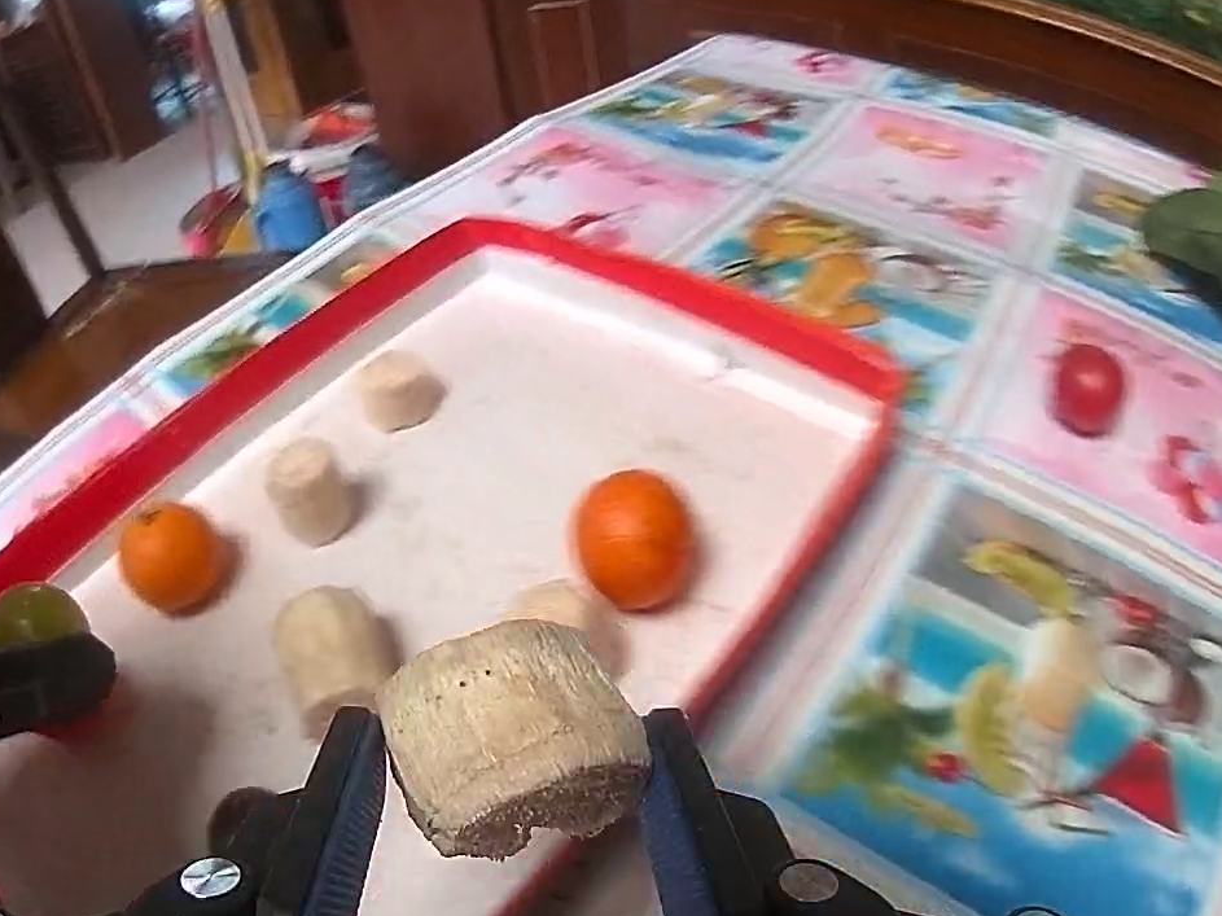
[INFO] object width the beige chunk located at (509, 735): 34 mm
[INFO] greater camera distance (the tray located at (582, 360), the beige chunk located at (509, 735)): the tray
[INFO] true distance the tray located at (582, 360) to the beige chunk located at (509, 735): 207 mm
